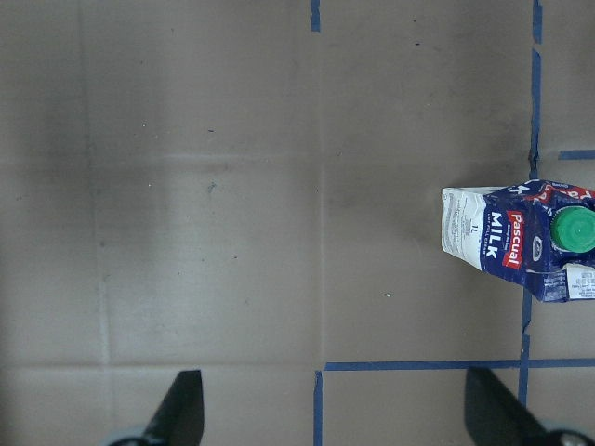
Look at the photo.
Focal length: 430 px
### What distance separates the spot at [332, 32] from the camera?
Approximately 0.454 m.

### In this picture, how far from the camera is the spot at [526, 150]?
Approximately 0.467 m.

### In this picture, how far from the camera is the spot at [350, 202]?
Approximately 0.474 m.

